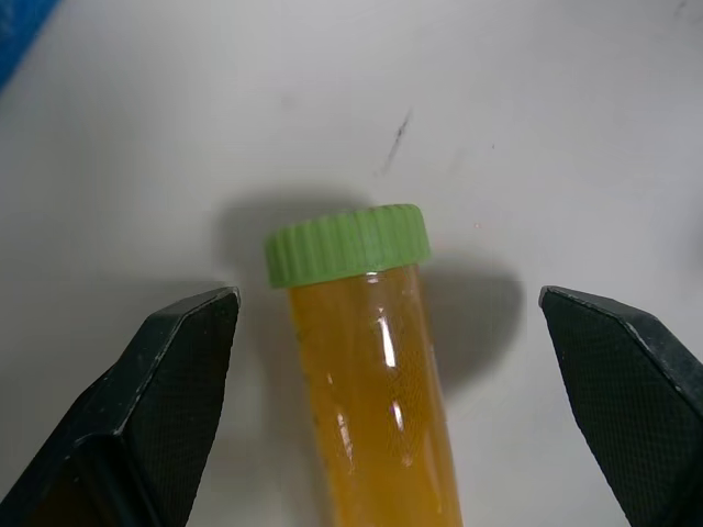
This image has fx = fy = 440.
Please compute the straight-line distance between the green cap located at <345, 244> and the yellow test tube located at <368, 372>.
27 millimetres
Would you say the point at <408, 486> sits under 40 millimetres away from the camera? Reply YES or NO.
NO
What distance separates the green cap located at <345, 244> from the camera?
83 millimetres
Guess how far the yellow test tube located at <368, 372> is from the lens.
90 millimetres
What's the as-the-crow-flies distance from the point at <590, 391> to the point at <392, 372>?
38 millimetres
